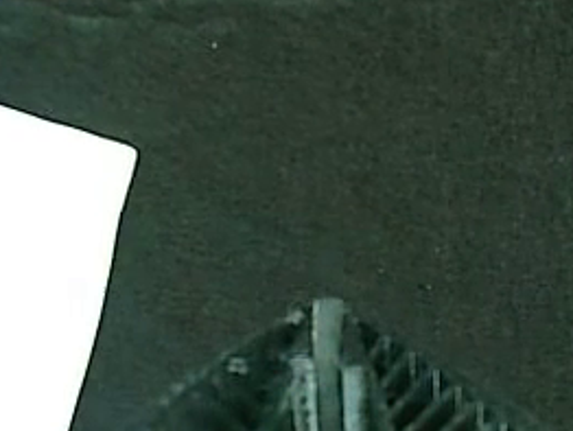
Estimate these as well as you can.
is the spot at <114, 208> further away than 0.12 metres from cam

yes

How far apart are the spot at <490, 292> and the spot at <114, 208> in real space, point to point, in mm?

103 millimetres

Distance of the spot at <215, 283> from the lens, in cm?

27.6 centimetres

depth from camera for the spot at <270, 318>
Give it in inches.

11.0 inches

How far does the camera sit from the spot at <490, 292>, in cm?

27.3 centimetres

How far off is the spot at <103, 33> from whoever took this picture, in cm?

24.7 centimetres

